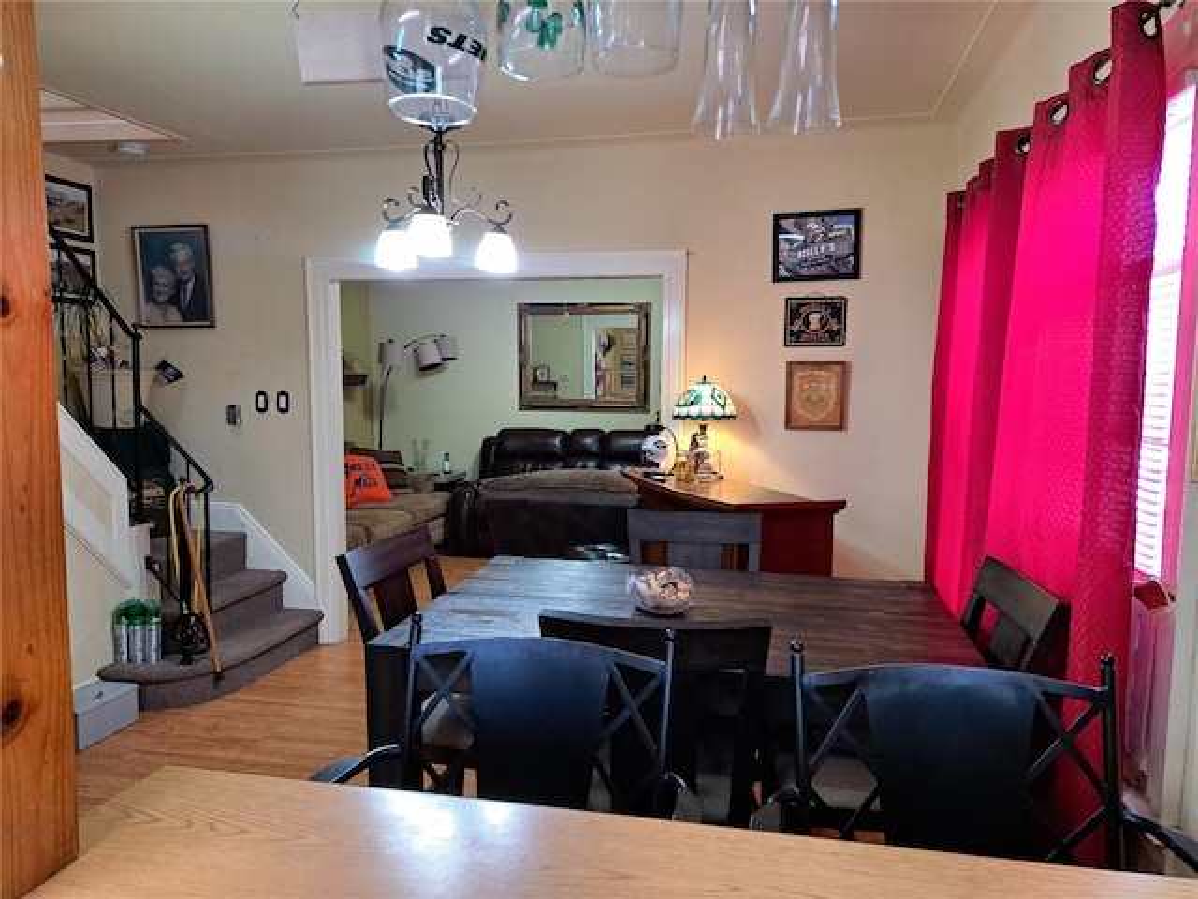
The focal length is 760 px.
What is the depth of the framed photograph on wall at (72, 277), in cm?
398.2
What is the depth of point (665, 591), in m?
2.113
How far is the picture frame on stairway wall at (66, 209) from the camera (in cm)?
405.9
